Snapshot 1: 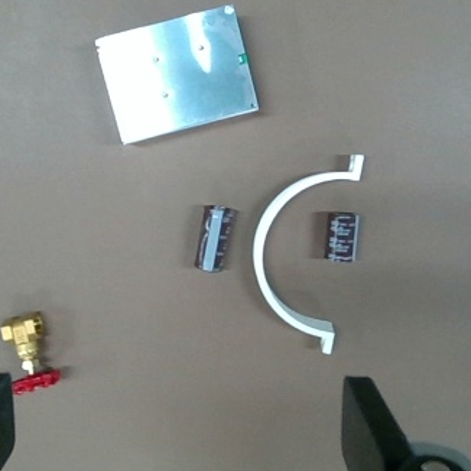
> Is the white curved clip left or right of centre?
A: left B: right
B
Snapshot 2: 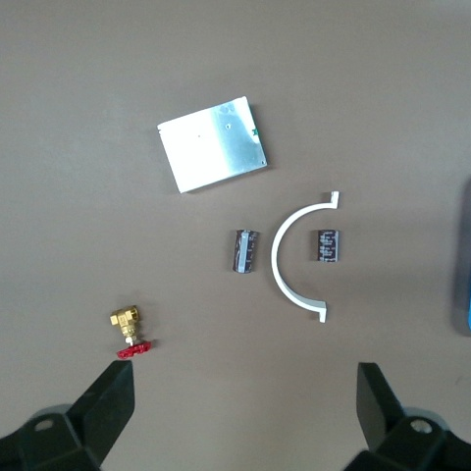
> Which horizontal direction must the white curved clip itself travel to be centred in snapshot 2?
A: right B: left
B
